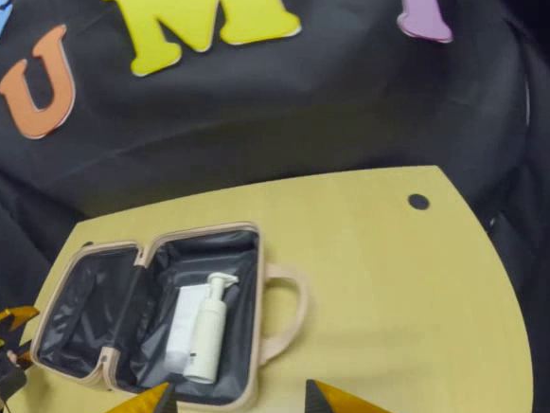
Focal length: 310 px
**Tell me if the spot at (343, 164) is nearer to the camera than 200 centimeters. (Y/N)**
Y.

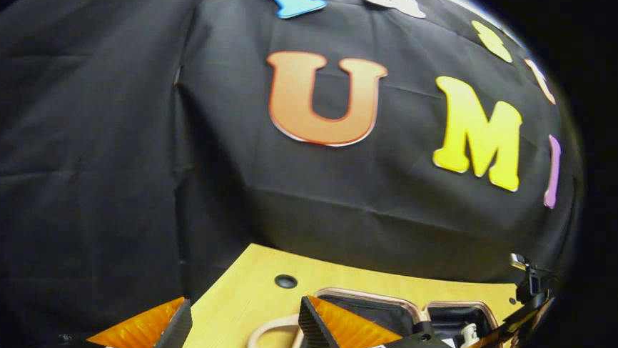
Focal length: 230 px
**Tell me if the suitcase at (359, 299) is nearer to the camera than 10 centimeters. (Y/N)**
N.

